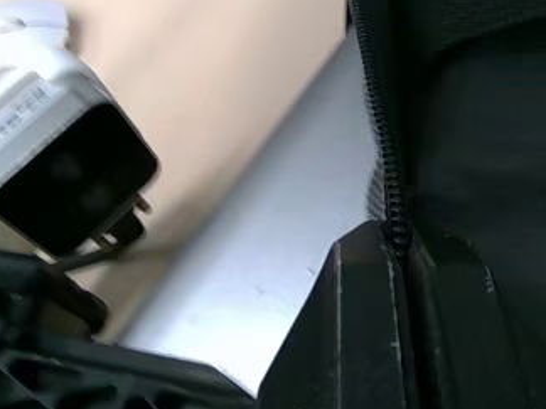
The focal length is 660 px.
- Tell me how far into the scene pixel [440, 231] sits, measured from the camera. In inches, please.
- About 3.4 inches from the camera.
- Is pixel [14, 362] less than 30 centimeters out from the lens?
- yes
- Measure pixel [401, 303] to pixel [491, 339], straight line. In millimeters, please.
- approx 11 millimeters
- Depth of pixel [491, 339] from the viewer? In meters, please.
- I'd say 0.066 meters.
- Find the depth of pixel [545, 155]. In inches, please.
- Looks like 4.2 inches.
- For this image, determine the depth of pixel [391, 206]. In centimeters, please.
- It's 9.1 centimeters away.
